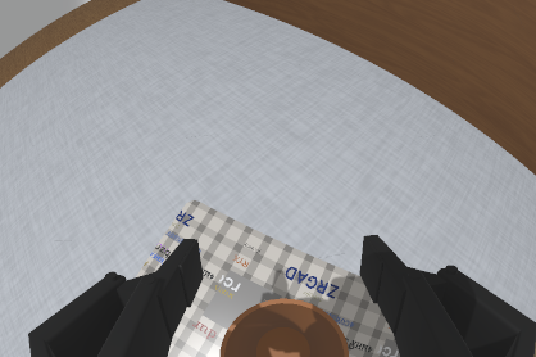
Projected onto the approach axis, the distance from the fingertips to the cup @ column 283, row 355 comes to 7 cm.
